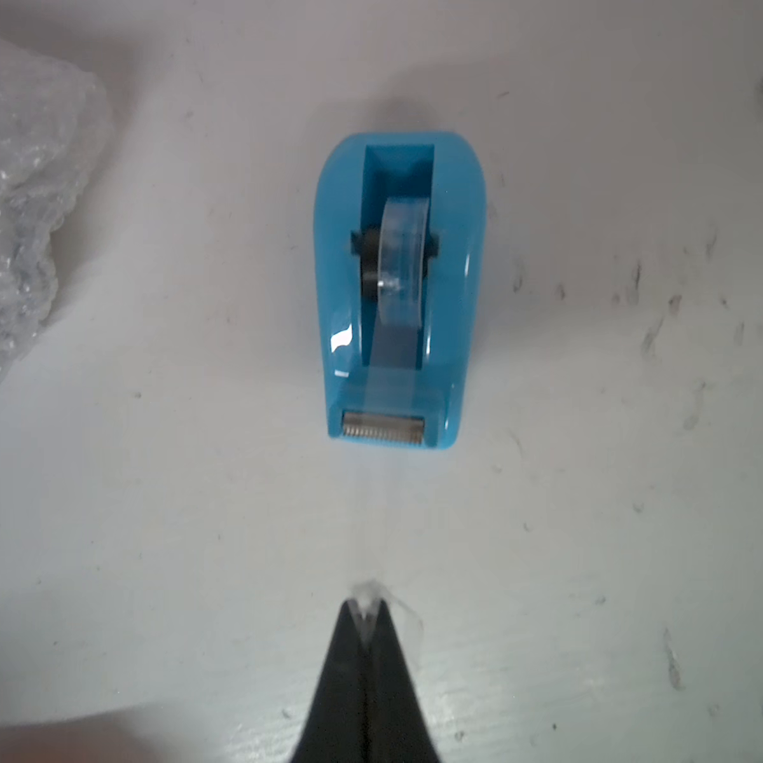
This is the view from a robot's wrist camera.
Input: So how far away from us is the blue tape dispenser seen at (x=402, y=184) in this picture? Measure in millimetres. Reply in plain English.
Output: In this image, the depth of the blue tape dispenser seen at (x=402, y=184) is roughly 141 millimetres.
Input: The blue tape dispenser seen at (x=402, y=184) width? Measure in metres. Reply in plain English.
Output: From the image, the width of the blue tape dispenser seen at (x=402, y=184) is estimated at 0.053 metres.
